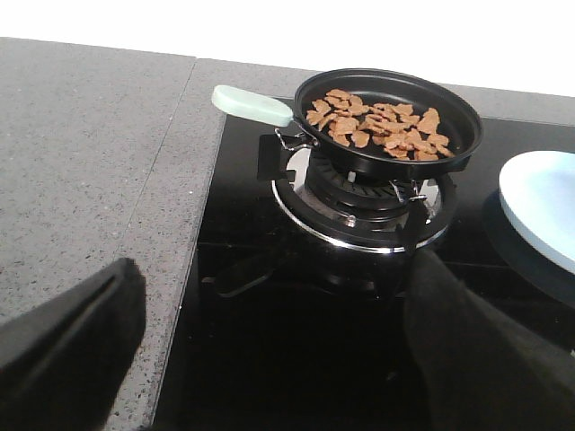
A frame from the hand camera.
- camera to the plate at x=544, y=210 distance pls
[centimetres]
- 42.5 cm
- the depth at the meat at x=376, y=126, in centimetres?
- 38.5 cm
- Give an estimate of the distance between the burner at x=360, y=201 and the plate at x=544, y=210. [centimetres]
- 19.0 cm
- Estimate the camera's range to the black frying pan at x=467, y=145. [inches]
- 14.7 in
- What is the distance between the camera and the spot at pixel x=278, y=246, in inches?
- 14.5 in
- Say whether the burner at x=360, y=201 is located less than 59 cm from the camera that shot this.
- Yes
